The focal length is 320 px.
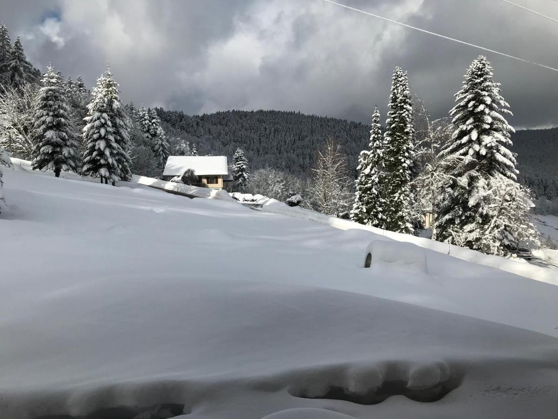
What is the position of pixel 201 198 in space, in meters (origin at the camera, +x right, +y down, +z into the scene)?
(-5.01, -0.70, 20.69)

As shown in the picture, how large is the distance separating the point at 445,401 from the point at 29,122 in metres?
35.7

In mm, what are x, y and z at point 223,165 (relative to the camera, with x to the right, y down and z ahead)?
(-8705, -6884, 50375)

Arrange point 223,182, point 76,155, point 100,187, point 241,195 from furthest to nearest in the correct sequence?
point 223,182 > point 241,195 > point 76,155 > point 100,187

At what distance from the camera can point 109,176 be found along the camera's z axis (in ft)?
85.9

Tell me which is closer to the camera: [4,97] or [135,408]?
[135,408]

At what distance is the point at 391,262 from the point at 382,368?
5.68m

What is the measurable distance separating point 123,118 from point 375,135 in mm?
21785

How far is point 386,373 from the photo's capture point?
233 cm

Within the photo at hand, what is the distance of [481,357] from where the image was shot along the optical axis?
253cm

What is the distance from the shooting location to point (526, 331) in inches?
123

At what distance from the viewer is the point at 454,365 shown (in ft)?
7.93

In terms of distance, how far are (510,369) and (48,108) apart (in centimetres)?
3096

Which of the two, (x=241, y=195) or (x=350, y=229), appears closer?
(x=350, y=229)

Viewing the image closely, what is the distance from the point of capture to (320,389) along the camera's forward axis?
7.19 ft

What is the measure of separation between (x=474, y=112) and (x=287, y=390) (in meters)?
20.6

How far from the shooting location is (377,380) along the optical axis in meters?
2.27

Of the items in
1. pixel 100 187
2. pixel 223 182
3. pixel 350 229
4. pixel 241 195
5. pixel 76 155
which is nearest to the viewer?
pixel 350 229

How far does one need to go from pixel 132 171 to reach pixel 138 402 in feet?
142

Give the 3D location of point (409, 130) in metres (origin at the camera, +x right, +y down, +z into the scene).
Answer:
(9.31, -5.66, 22.95)

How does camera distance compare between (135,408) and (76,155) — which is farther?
(76,155)

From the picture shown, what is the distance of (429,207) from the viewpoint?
20266 mm

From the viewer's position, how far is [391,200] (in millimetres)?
22859
